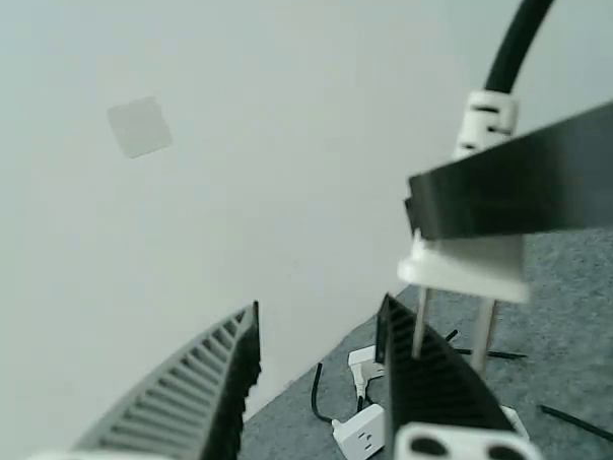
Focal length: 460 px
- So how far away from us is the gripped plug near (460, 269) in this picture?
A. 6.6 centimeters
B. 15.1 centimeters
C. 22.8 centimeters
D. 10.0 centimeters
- D
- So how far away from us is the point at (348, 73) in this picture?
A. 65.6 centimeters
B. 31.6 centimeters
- A
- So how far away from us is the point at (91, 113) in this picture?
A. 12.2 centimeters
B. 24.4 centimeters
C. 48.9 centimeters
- C
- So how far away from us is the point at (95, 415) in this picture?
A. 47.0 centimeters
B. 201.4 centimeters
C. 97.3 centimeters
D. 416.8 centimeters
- A
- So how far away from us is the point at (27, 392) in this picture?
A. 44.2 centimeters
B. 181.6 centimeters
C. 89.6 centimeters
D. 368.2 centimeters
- A
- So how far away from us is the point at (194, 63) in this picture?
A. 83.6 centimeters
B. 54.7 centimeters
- B
